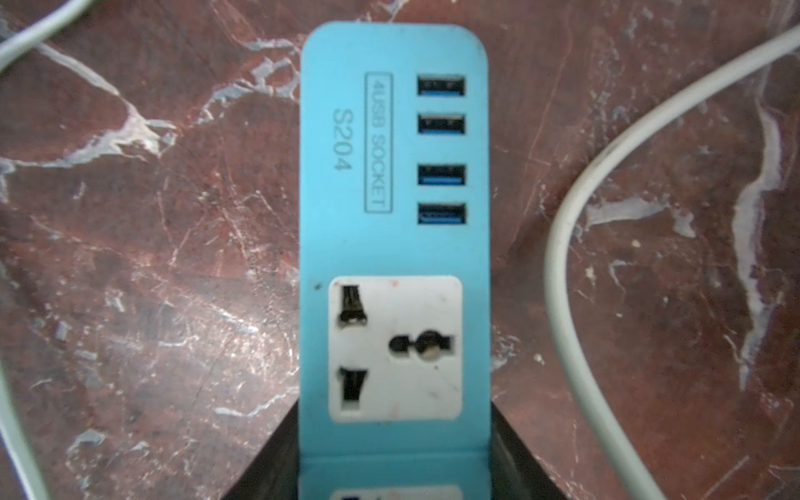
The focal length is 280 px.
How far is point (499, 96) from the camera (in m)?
0.107
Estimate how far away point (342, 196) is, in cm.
7.1
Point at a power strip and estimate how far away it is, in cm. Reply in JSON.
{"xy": [396, 327], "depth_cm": 7.0}
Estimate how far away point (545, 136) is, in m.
0.109
